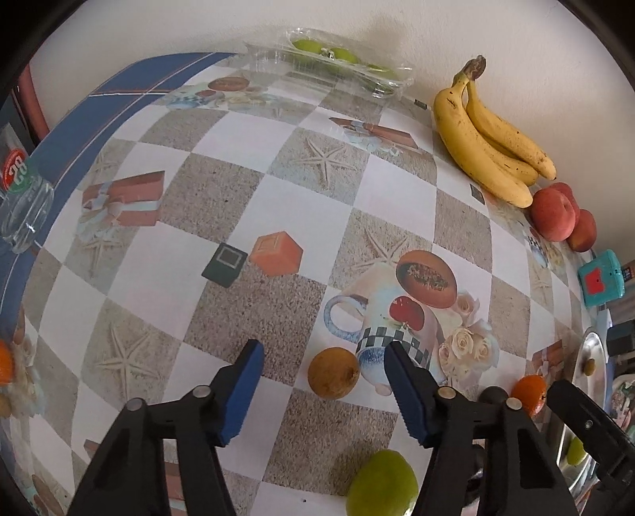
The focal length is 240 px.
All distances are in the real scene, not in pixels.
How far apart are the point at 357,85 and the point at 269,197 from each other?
168 millimetres

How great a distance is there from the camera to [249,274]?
5.40 inches

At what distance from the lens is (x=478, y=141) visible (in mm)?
204

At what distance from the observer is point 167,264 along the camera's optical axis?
128mm

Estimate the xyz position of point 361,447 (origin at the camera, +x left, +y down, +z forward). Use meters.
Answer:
(-0.023, 0.098, 0.117)

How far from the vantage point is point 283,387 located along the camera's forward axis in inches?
4.77

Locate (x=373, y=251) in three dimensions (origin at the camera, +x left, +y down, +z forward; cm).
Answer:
(-3.4, -1.8, 15.8)

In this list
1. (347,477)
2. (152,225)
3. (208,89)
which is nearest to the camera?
(347,477)

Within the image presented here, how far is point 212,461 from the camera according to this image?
46 millimetres

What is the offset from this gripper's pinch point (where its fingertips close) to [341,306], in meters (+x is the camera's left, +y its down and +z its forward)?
(-0.012, -0.019, 0.011)

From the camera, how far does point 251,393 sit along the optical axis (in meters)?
0.091

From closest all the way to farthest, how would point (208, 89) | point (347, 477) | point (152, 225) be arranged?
point (347, 477) → point (152, 225) → point (208, 89)

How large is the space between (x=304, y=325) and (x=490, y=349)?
147mm

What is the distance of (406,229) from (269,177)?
4.15 inches

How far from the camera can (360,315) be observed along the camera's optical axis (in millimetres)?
142

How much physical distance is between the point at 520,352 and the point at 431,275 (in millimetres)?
122

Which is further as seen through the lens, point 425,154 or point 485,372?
point 425,154

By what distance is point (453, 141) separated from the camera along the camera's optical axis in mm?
197

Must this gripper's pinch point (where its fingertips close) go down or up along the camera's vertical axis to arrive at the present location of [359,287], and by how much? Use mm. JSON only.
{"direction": "up", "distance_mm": 30}

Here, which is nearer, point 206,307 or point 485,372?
point 206,307

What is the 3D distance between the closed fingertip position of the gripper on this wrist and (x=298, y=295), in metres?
0.030

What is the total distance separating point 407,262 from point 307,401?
0.110 metres

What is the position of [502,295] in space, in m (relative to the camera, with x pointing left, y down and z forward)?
(-0.159, 0.014, 0.171)

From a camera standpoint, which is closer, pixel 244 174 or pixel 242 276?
pixel 242 276

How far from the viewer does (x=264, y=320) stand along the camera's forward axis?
131 mm

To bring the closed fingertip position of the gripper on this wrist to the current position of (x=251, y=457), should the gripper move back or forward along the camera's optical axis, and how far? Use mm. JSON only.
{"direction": "back", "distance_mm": 27}

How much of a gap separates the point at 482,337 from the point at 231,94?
33.0 centimetres
